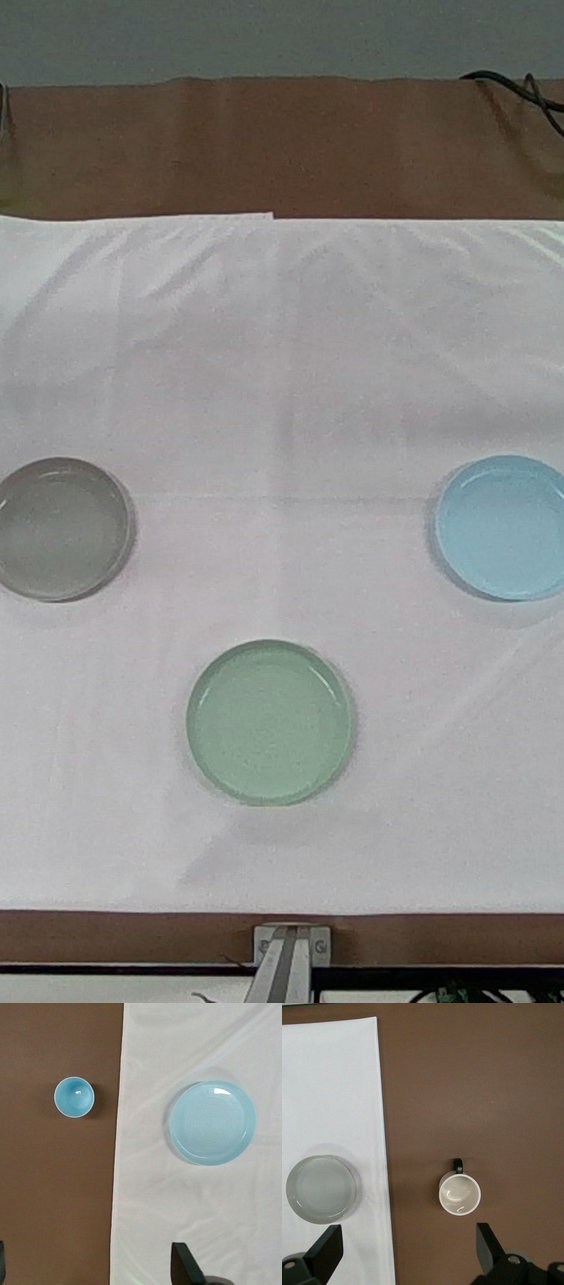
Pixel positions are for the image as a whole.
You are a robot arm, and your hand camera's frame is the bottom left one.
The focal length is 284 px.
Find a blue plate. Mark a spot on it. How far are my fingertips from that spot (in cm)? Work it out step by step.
Where the fingertips would meet: at (87, 1258), depth: about 16.4 cm
Blue plate: at (212, 1123), depth: about 61.3 cm
Forward = object depth - fingertip depth = 61.3 - 16.4 = 44.9 cm
Right of the fingertips: about 24.2 cm
Down from the fingertips: about -12.4 cm
Straight-line distance = sqrt(forward^2 + right^2 + down^2) = sqrt(44.9^2 + 24.2^2 + (-12.4)^2) = 52.5 cm
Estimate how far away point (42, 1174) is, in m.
0.654
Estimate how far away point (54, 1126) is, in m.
0.633
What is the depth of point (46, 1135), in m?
0.637
